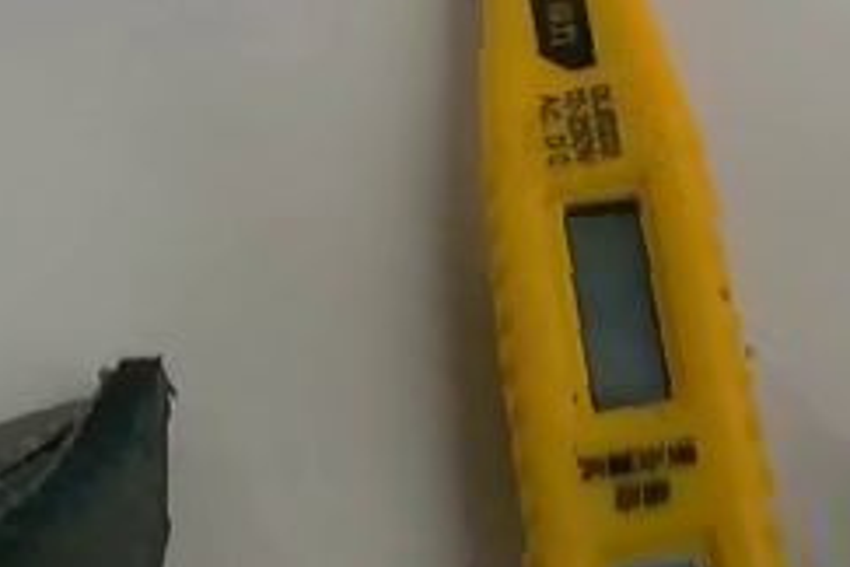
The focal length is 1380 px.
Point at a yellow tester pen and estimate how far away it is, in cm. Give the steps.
Location: (613, 313)
Endpoints: (499, 300), (721, 270)
Span in the image = √((721 - 499)² + (300 - 270)²) = 224 px
True span ≈ 1.6 cm
Distance from the camera = focal length · true span / span in the image = 1380 · 1.6 / 224 = 9.9 cm
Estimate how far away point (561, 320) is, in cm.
9.8
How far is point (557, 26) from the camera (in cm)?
10.9
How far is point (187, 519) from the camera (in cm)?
9.6
